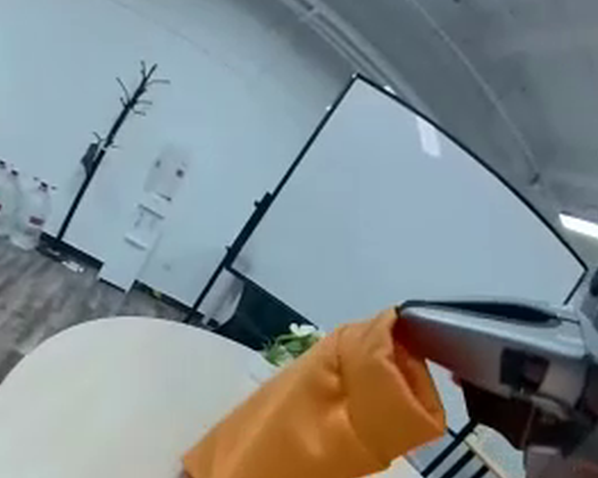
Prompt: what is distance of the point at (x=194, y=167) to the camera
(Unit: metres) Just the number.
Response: 2.90

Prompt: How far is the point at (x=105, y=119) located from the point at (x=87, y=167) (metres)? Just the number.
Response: 0.42

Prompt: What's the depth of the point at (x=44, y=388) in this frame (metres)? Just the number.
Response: 0.24

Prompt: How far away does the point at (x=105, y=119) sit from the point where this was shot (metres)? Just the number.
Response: 2.58

